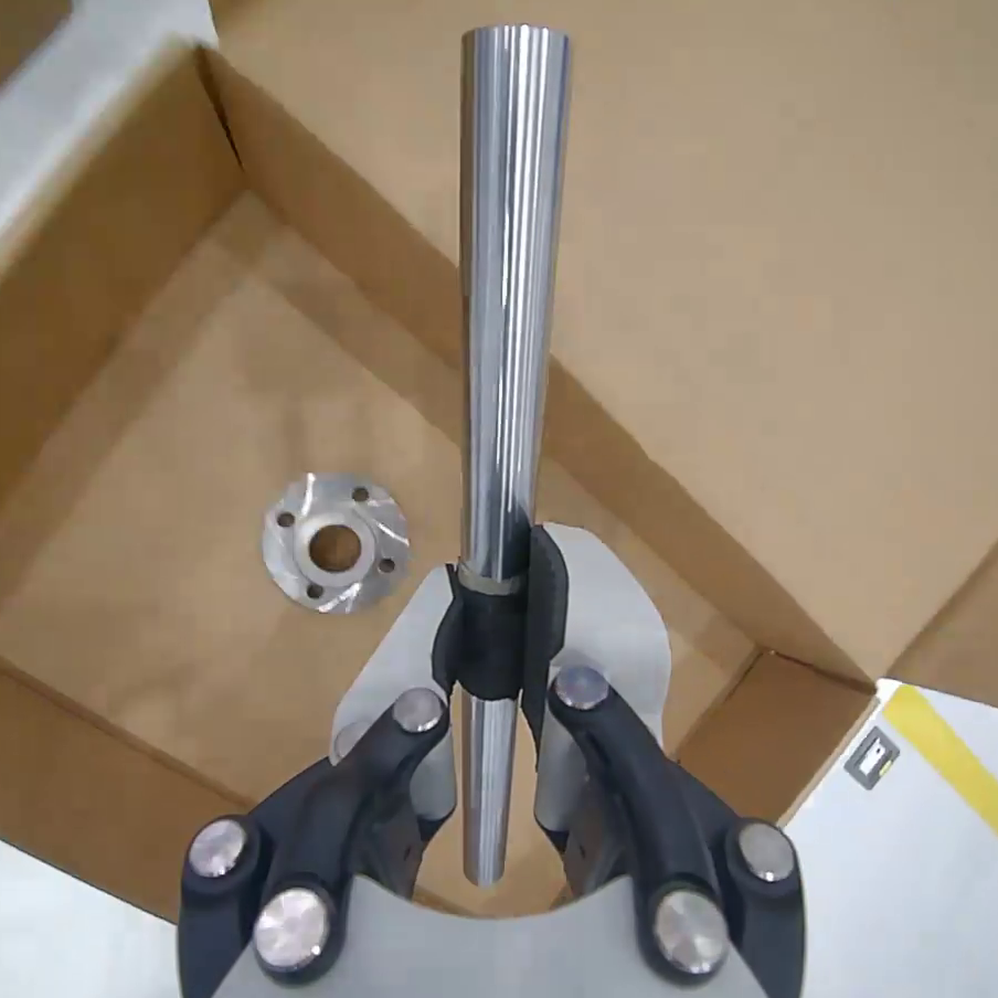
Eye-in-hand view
(1) If the metal rod located at <513, 67> and the round metal flange located at <337, 532> were towed in a line straight toward the camera, would the round metal flange located at <337, 532> be in front? Format: JSON
Solution: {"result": "no"}
(2) If the metal rod located at <513, 67> were pulled directly toward the round metal flange located at <337, 532>, would it move to the left or right in the image? Format: JSON
Solution: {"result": "left"}
(3) If the camera's far clipping plane were pulled steadily inward, which of the metal rod located at <513, 67> or the round metal flange located at <337, 532> would get clipped first? Format: JSON
Solution: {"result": "the round metal flange"}
(4) If a loop walks image rows from top to bottom, which of the round metal flange located at <337, 532> or the metal rod located at <513, 67> does it hit last? Format: JSON
Solution: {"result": "the round metal flange"}
(5) Would the test x > width / 2 evaluate to true for the round metal flange located at <337, 532>? Format: JSON
Solution: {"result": "no"}
